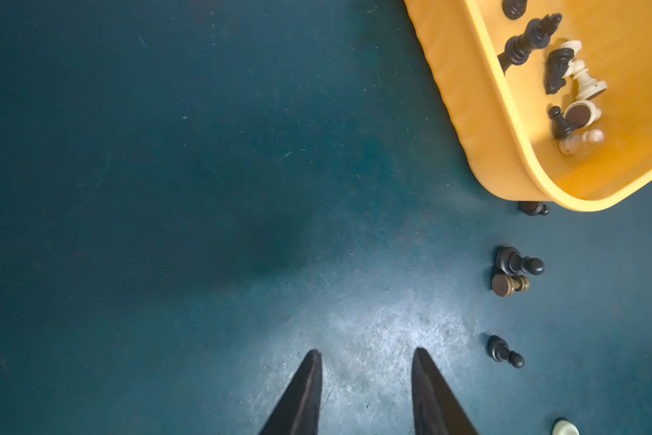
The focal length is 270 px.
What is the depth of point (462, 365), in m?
0.199
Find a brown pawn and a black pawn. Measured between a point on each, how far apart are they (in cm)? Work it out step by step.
Brown pawn: pixel (506, 284), depth ≈ 19.7 cm
Black pawn: pixel (514, 4), depth ≈ 21.2 cm
Gap across the image ≈ 20.0 cm
Depth gap = 21.2 - 19.7 = 1.5 cm
Straight-line distance = sqrt(gap across the image^2 + depth gap^2) = sqrt(20.0^2 + 1.5^2) = 20.1 cm
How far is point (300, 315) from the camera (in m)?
0.171
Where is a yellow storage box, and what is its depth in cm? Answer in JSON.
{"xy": [626, 17], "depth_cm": 20.1}
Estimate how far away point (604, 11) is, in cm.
21.0
